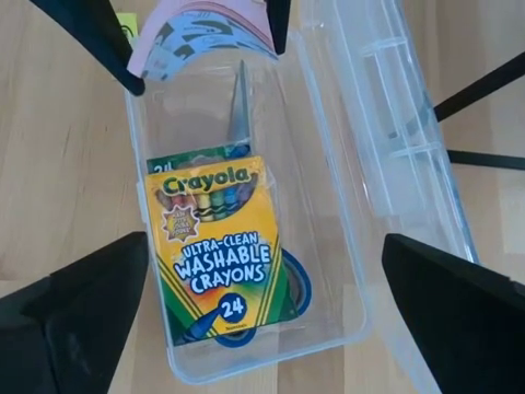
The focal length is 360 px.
Q: How much should the hand move in the plane normal to the approach direction to point right at the blue-handled scissors at pixel 240,100?
[A] left: 0.00 m / up: 0.03 m [B] left: 0.00 m / down: 0.03 m
A: [A]
Q: Is the closest approach of the TCP's axis to the yellow-green crayon box at pixel 213,246 within 0.02 m?
[A] Yes [B] No
A: [B]
Q: Along the approach direction, how far is the blue-handled scissors at pixel 240,100 past the fingertips?
[A] 0.11 m [B] 0.18 m
A: [B]
Q: How much more must the gripper move forward for its fingers to be level with the yellow-green crayon box at pixel 213,246?
[A] 0.06 m [B] 0.08 m
A: [B]
